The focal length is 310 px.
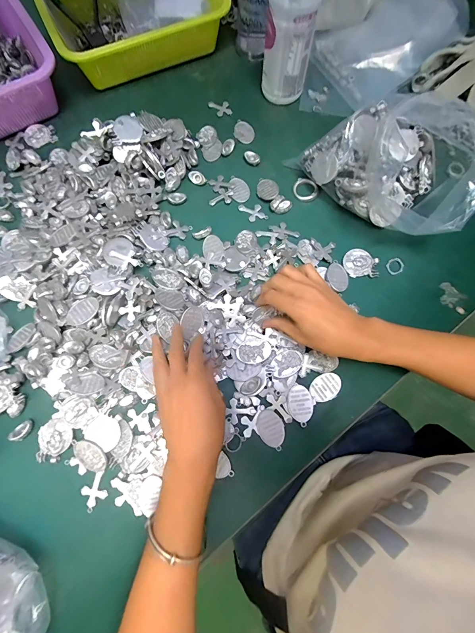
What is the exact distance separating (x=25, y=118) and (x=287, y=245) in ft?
1.43

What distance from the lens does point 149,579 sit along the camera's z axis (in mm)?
262

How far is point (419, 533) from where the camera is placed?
0.671 ft

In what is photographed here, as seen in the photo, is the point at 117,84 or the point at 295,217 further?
the point at 117,84

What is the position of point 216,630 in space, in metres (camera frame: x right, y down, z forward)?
(-0.062, 0.932, 0.913)

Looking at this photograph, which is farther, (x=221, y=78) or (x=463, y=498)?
(x=221, y=78)

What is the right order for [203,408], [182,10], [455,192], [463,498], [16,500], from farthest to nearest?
[182,10]
[455,192]
[16,500]
[203,408]
[463,498]

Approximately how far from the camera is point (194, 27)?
1.562ft

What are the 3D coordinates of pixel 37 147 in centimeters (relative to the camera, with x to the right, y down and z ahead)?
(-30.4, -25.7, 46.8)

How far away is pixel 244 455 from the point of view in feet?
1.15

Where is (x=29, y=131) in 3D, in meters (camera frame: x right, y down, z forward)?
(-0.317, -0.283, 0.470)

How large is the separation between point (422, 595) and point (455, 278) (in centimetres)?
37.1

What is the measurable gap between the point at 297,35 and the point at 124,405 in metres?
0.52

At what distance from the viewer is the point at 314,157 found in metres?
0.42

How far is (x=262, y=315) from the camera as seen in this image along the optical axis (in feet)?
1.24

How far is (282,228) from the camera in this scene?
0.43m

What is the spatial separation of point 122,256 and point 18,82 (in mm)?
307

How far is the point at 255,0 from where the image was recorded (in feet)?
1.48

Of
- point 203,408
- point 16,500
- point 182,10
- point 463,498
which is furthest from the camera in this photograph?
point 182,10

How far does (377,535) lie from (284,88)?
567mm

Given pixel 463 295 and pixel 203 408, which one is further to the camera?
pixel 463 295

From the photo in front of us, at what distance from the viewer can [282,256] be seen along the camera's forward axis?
411mm

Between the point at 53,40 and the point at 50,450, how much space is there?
55.0 cm
